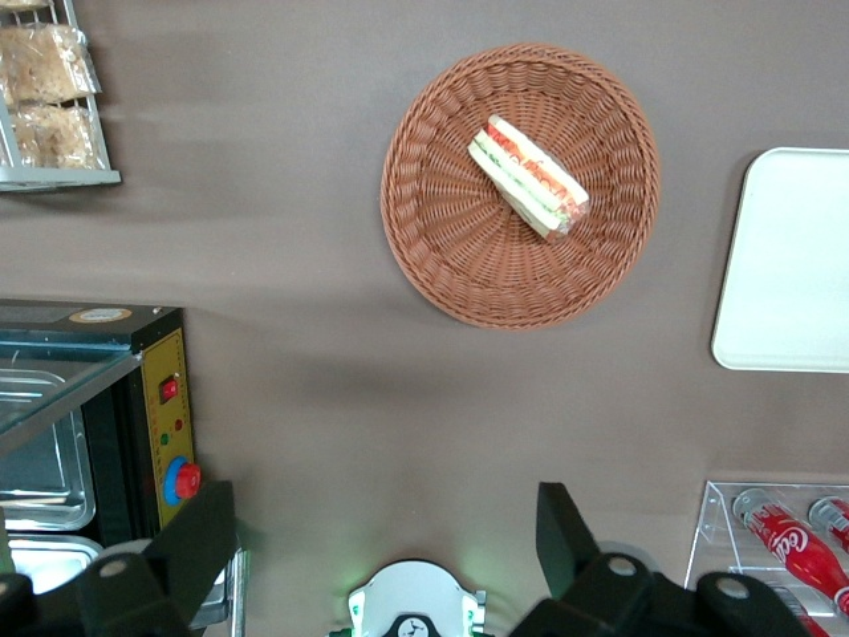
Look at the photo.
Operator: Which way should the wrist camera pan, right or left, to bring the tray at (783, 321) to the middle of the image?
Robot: right
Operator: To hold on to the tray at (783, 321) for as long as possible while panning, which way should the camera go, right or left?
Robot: right
